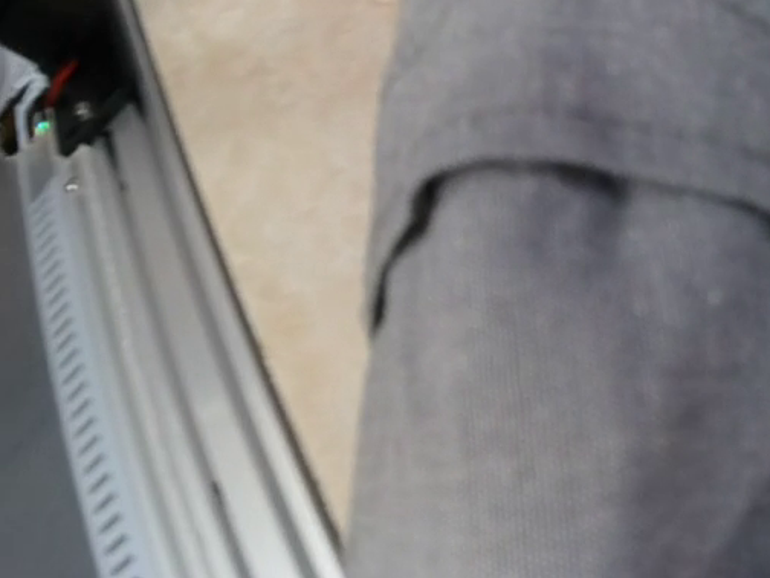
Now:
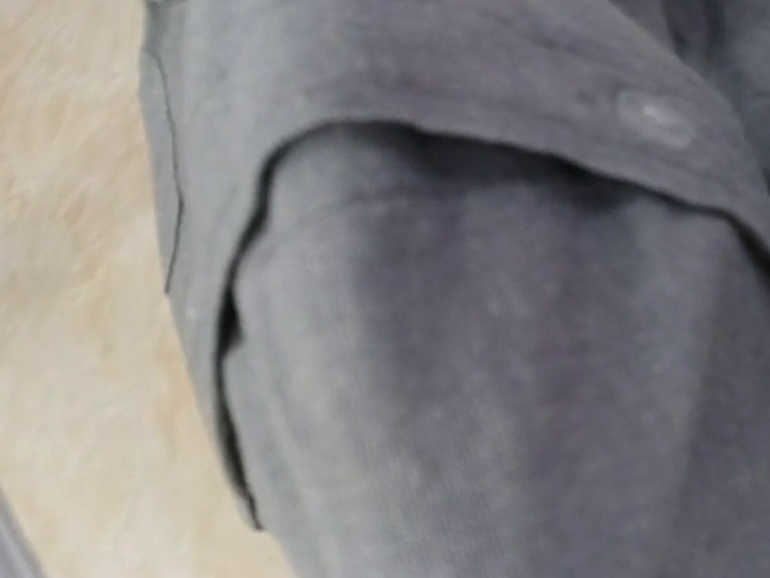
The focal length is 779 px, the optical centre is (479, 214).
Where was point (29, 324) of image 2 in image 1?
[323, 101]
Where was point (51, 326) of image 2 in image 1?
[356, 109]
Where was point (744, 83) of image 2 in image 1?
out of view
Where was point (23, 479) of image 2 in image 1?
[269, 259]
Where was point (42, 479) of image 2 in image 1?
[297, 266]
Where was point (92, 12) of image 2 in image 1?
out of view
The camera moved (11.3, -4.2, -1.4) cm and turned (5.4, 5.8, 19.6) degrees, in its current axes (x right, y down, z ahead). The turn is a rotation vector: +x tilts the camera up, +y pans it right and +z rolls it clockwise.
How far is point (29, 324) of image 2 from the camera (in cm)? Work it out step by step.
Match in image 1: (323, 101)
Lens distortion: too large to triangulate
Depth by eye ≈ 35.8 cm
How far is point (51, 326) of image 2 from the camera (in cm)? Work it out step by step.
Match in image 1: (356, 109)
Lens distortion: too large to triangulate
Depth by eye ≈ 34.7 cm
